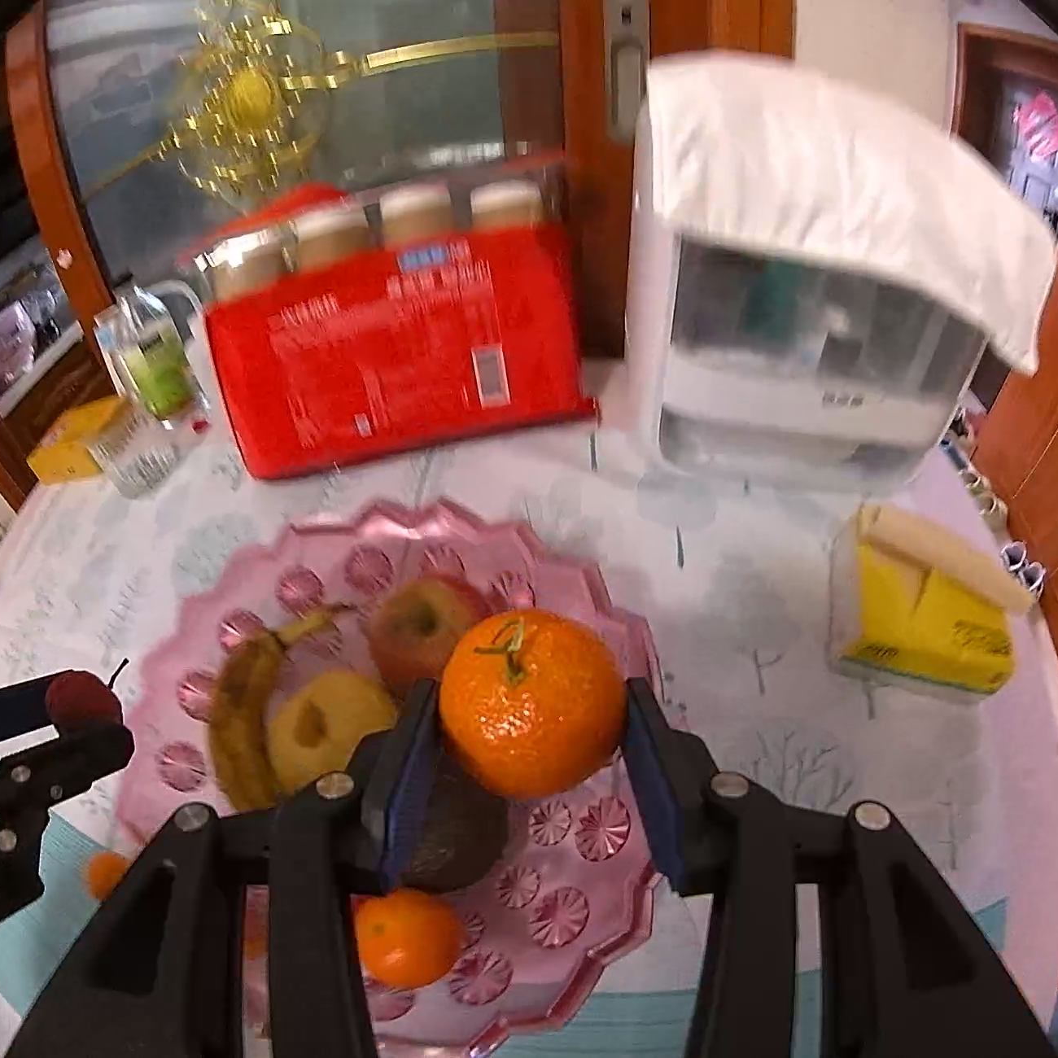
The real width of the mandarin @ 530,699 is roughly 4.1 cm.
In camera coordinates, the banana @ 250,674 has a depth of 22.1 cm.
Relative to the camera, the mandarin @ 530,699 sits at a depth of 9.9 cm.
